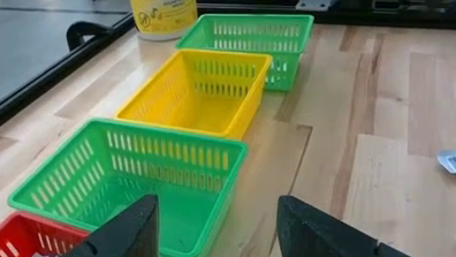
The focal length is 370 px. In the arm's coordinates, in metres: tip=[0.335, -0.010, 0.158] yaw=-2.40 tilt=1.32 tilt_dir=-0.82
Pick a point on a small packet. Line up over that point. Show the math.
Small packet: pixel (454, 159)
Going straight down, the gripper lands: below the image
Offset right in the image ≈ 0.215 m
Offset up in the image ≈ 0.175 m
Image right, in the arm's axes = (cos(yaw), sin(yaw)) = (cos(-2.40), sin(-2.40)) = (-0.737, -0.675)
Image up, in the arm's axes = (-sin(yaw), cos(yaw)) = (0.675, -0.737)
Move = offset right × image right + offset up × image up = 0.215 × (-0.737, -0.675) + 0.175 × (0.675, -0.737) = (-0.040, -0.274) m
Target = tip + move = (0.335, -0.010) + (-0.040, -0.274) = (0.295, -0.284) m
Distance to move = √((-0.040)² + (-0.274)²) = 0.277 m
Lined up to begin with (within 0.02 m)? 0.277 ≥ 0.02, so no
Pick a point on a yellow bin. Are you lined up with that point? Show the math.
Yellow bin: pixel (198, 97)
Going straight down, the gripper lands: below the image
Offset right in the image ≈ -0.001 m
Offset up in the image ≈ 0.325 m
Image right, in the arm's axes = (cos(yaw), sin(yaw)) = (cos(-2.40), sin(-2.40)) = (-0.737, -0.675)
Image up, in the arm's axes = (-sin(yaw), cos(yaw)) = (0.675, -0.737)
Move = offset right × image right + offset up × image up = -0.001 × (-0.737, -0.675) + 0.325 × (0.675, -0.737) = (0.220, -0.239) m
Target = tip + move = (0.335, -0.010) + (0.220, -0.239) = (0.555, -0.249) m
Distance to move = √(0.220² + (-0.239)²) = 0.325 m
Lined up (within 0.02 m)? 0.325 ≥ 0.02, so no
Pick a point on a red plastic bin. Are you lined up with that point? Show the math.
Red plastic bin: pixel (29, 234)
Going straight down, the gripper lands: below the image
Offset right in the image ≈ -0.125 m
Offset up in the image ≈ 0.100 m
Image right, in the arm's axes = (cos(yaw), sin(yaw)) = (cos(-2.40), sin(-2.40)) = (-0.737, -0.675)
Image up, in the arm's axes = (-sin(yaw), cos(yaw)) = (0.675, -0.737)
Move = offset right × image right + offset up × image up = -0.125 × (-0.737, -0.675) + 0.100 × (0.675, -0.737) = (0.160, 0.011) m
Target = tip + move = (0.335, -0.010) + (0.160, 0.011) = (0.495, 0.001) m
Distance to move = √(0.160² + 0.011²) = 0.160 m
Lined up (within 0.02 m)? 0.160 ≥ 0.02, so no
